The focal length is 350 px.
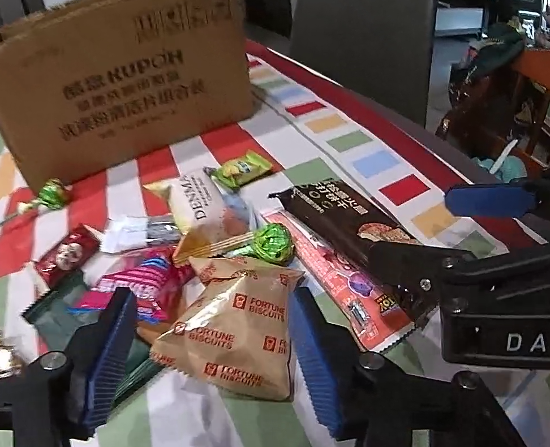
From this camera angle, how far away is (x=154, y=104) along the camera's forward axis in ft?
0.885

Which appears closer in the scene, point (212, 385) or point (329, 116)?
point (212, 385)

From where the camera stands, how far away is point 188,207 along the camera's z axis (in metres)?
0.193

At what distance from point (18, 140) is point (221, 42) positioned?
0.626ft

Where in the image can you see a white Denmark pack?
(205,206)

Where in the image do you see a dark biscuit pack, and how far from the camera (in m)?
[352, 223], 0.204 m

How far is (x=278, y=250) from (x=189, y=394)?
93 millimetres

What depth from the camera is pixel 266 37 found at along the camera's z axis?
2769mm

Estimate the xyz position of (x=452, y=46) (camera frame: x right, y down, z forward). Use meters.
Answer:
(1.658, -1.505, 2.515)

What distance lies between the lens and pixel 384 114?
334 millimetres

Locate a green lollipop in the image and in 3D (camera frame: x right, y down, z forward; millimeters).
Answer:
(273, 243), at (-1, 12, 201)

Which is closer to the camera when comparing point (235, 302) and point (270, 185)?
point (235, 302)

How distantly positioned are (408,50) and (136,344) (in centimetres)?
69.2

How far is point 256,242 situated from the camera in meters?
0.206

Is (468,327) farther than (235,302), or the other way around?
(235,302)

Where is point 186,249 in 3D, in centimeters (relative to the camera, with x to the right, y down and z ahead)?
(-5.0, 1.5, 19.1)

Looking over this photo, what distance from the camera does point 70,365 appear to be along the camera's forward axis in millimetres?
67

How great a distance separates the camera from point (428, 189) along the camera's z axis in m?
0.259

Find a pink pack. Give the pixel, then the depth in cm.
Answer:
(142, 283), 16.7 cm

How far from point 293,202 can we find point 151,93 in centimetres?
15.4

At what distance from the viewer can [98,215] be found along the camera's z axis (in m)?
0.249

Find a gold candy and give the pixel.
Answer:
(1, 353)

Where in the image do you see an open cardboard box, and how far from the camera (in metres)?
(114,99), 0.248 metres
